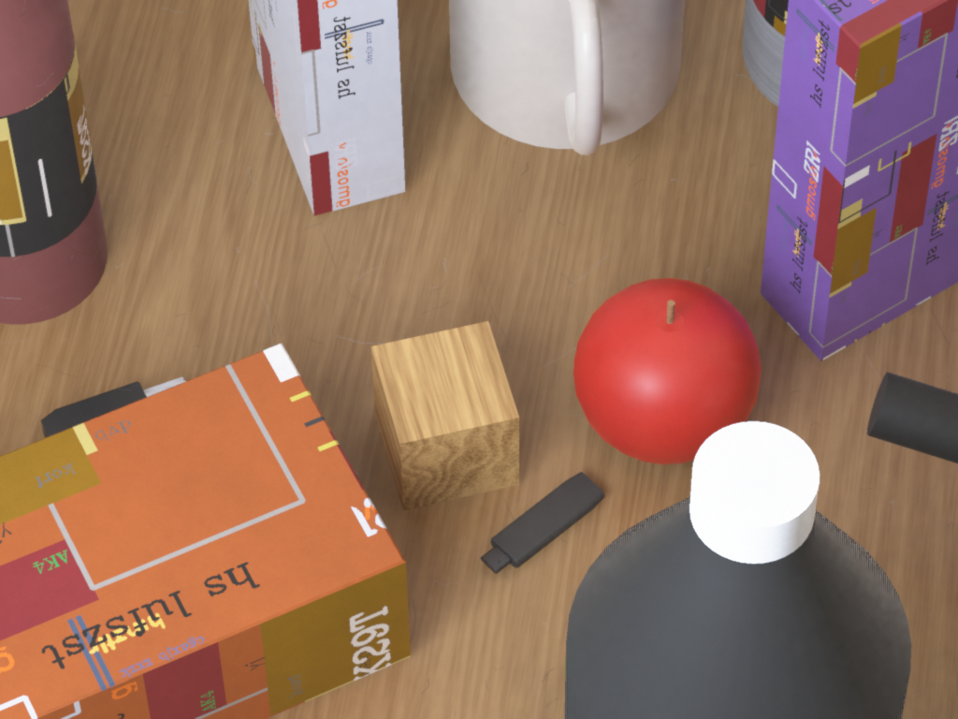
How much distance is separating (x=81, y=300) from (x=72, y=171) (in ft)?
0.22

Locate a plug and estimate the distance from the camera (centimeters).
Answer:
(543, 522), 117.9 centimeters

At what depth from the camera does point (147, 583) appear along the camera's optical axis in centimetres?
110.1

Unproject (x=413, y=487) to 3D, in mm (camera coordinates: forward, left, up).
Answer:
(1178, 22, -43)

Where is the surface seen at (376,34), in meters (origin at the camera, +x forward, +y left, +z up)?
(1.191, 0.035, 0.111)

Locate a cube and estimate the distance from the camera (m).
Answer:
(446,415), 1.161 m

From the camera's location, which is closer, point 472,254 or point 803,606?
point 803,606

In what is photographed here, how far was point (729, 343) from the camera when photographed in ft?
3.81

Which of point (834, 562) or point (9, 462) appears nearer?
point (834, 562)

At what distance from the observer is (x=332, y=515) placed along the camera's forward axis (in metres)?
1.11

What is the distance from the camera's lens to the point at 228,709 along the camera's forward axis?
112.5cm

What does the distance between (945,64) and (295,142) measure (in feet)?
0.84

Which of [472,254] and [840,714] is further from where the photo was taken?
[472,254]

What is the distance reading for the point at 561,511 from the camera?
46.51 inches

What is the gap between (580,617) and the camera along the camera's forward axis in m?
0.89

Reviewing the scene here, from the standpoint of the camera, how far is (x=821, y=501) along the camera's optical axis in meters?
1.19

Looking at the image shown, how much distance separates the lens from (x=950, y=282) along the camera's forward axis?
1237 mm

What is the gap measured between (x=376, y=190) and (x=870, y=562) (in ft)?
1.35

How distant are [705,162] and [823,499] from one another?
5.93 inches
